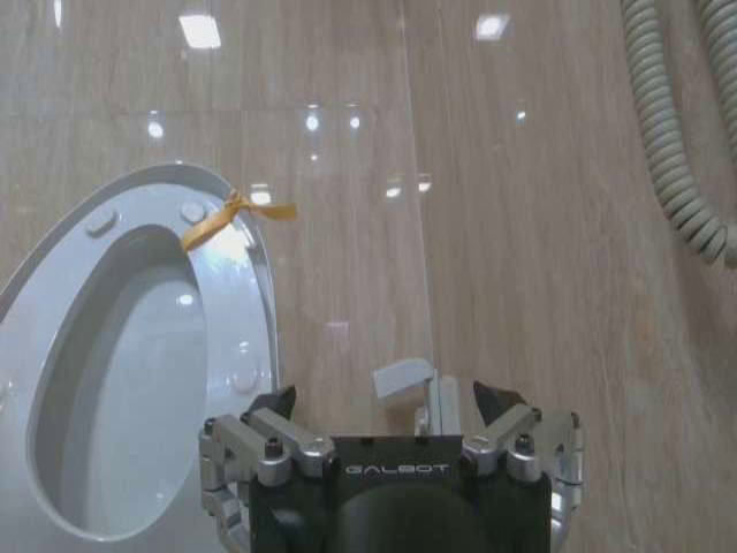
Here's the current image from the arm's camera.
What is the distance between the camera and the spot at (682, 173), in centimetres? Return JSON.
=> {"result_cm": 19.6}
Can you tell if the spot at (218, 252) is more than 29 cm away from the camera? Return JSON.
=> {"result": true}
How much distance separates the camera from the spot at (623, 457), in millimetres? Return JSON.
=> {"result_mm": 260}
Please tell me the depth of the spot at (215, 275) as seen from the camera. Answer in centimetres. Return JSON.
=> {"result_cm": 49.8}
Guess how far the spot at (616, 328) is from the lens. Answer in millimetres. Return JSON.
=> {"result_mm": 265}
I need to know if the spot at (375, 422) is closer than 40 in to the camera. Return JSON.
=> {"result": true}
